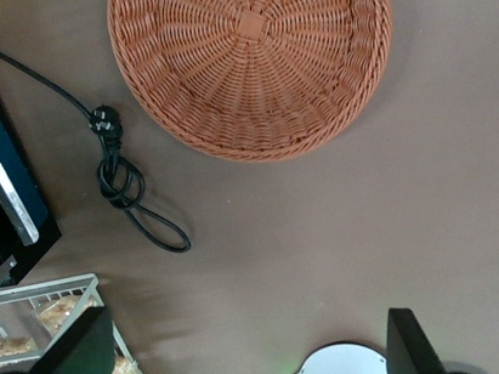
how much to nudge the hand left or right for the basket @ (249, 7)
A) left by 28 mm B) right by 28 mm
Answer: A) left by 28 mm
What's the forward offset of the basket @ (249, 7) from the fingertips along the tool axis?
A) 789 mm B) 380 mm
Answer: B) 380 mm
